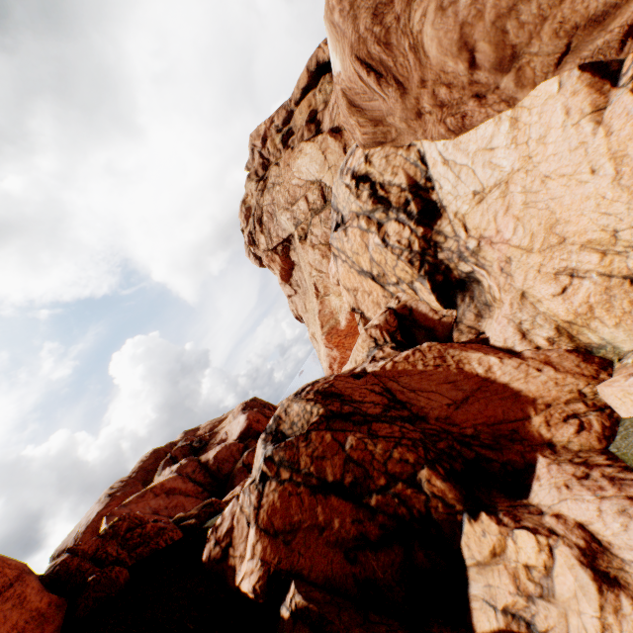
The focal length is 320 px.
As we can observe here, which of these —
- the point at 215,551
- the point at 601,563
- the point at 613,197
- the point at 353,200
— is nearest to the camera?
the point at 601,563

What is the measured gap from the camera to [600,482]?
520 cm

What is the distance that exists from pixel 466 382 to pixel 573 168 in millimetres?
5934

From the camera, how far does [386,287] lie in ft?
49.3

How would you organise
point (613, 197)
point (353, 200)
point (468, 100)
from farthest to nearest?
point (353, 200), point (468, 100), point (613, 197)

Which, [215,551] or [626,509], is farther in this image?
[215,551]

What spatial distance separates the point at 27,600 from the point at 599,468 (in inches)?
492

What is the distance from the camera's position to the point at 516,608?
15.5 feet

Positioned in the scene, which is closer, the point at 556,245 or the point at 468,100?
the point at 556,245

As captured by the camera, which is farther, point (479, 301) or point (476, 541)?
point (479, 301)

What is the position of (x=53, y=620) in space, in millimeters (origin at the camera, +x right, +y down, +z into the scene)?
(-6174, 7151, 7441)

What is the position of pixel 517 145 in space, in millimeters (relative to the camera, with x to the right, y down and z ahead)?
(5957, -5049, 9367)

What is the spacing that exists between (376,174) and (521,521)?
1316cm

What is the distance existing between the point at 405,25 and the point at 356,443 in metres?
12.4

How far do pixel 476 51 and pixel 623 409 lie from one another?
9603mm

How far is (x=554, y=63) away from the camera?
7957 millimetres

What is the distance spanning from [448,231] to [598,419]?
24.7ft

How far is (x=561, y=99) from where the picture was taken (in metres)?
7.96

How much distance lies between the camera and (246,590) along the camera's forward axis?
22.7 ft

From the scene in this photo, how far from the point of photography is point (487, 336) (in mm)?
10305

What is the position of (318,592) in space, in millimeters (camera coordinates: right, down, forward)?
(49, 5435, 6223)

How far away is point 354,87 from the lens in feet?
41.2

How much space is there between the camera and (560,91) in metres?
8.02
